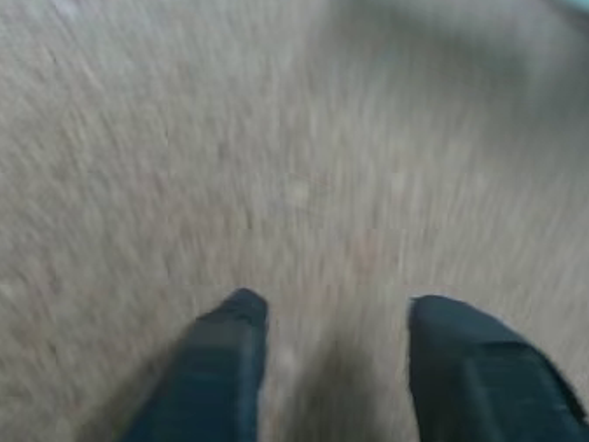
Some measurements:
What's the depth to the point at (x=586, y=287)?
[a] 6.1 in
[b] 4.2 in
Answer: a
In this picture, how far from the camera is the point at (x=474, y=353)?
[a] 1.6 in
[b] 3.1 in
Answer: b
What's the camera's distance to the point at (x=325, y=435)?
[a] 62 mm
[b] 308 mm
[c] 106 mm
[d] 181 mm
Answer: c
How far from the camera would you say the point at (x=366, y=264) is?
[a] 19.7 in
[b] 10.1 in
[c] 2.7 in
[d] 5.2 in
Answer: d
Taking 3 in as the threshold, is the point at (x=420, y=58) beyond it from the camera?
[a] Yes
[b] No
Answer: a
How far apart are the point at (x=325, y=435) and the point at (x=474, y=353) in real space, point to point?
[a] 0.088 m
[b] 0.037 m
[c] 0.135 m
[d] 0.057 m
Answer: b
